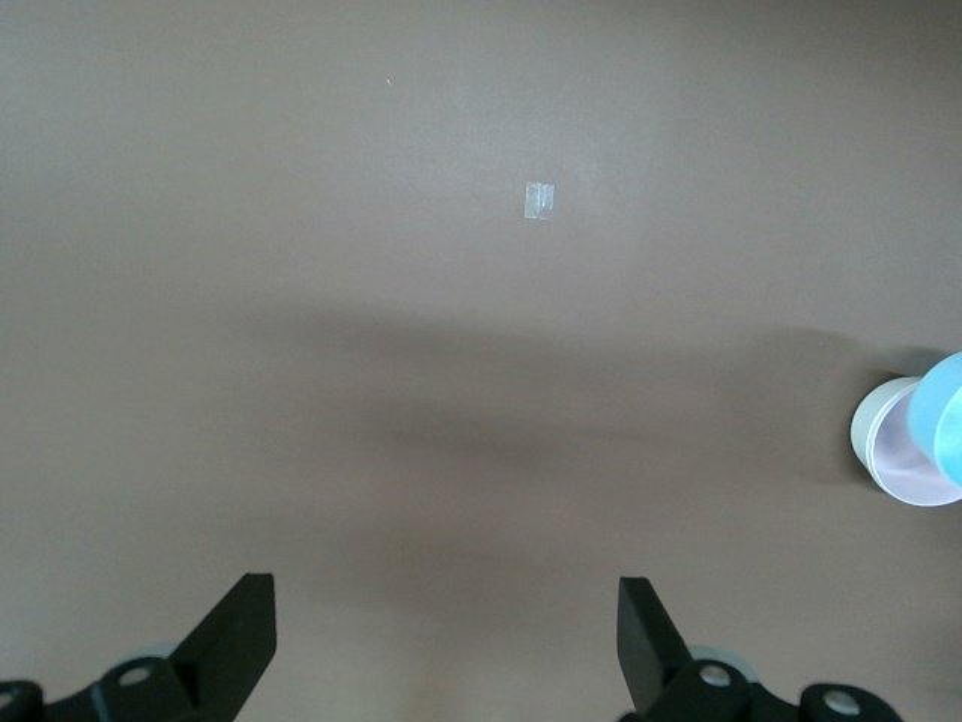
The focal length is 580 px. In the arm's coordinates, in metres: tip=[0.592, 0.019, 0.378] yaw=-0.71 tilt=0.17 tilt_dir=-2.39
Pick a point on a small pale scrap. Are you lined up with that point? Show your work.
Small pale scrap: at (538, 194)
Spot straight below the gripper: (481, 329)
Error right in the image ≈ 0.054 m
Error up in the image ≈ 0.119 m
Image right, in the arm's axes = (cos(yaw), sin(yaw)) = (cos(-0.71), sin(-0.71)) = (0.758, -0.652)
Image up, in the arm's axes = (-sin(yaw), cos(yaw)) = (0.652, 0.758)
Move = error right * image right + error up * image up = 0.054 * (0.758, -0.652) + 0.119 * (0.652, 0.758) = (0.119, 0.055) m
Target = tip + move = (0.592, 0.019) + (0.119, 0.055) = (0.711, 0.074) m
Length of the move = sqrt(0.119^2 + 0.055^2) = 0.131 m
Lined up (within 0.02 m)? 0.131 >= 0.02, so no
